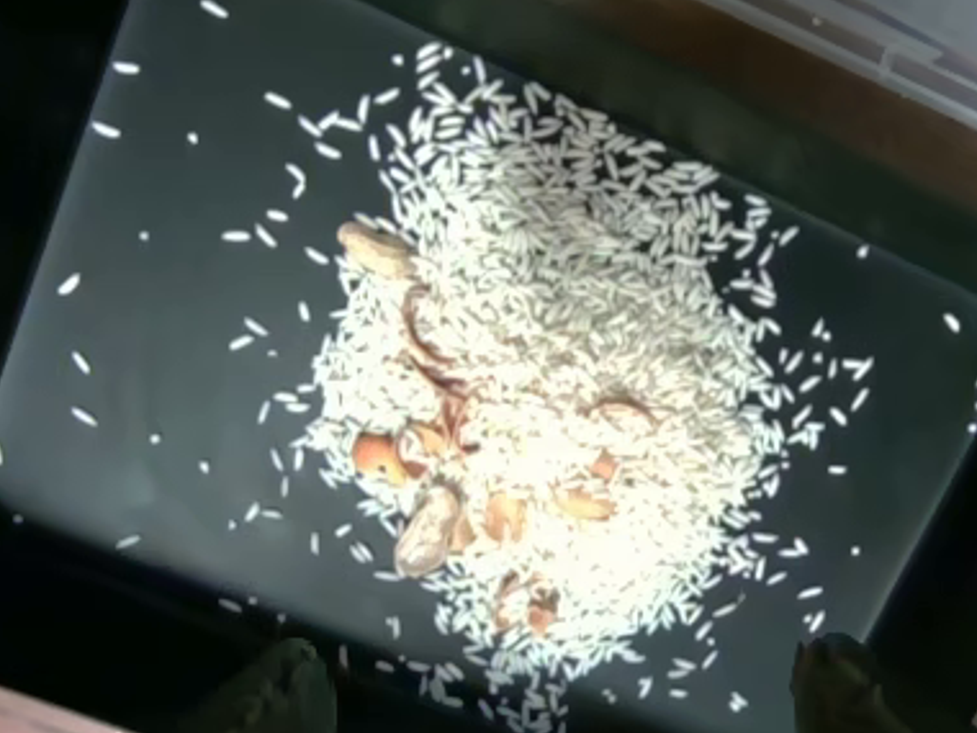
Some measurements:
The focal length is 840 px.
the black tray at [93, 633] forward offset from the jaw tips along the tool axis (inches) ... 3.7
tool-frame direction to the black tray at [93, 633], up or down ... down
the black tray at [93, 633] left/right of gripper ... left
